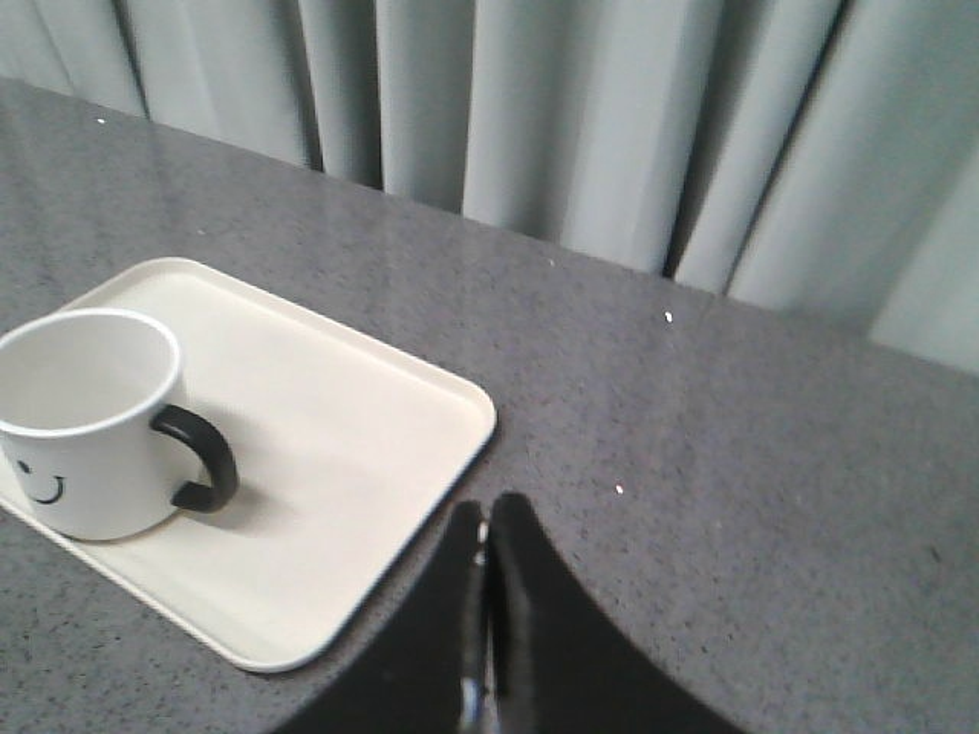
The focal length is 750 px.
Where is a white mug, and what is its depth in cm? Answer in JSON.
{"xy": [83, 467], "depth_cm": 35.2}
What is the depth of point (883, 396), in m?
0.539
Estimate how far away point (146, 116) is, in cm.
78.7
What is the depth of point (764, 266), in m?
0.594
